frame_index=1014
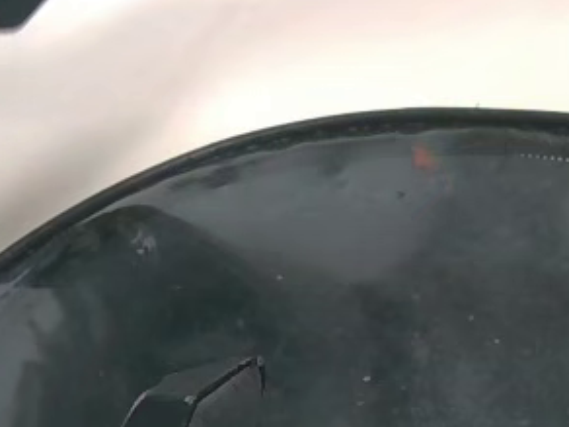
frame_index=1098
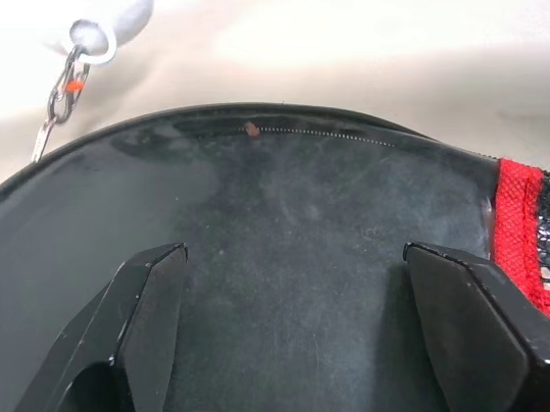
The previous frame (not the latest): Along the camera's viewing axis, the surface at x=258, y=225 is 143 mm out.
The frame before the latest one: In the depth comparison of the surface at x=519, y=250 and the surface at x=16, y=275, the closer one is the surface at x=519, y=250.
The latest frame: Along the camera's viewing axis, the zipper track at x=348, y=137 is 144 mm out.
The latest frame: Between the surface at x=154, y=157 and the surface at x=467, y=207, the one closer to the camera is the surface at x=467, y=207.
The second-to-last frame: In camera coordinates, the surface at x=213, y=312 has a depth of 130 mm.
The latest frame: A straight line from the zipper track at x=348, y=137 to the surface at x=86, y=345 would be 111 mm long.
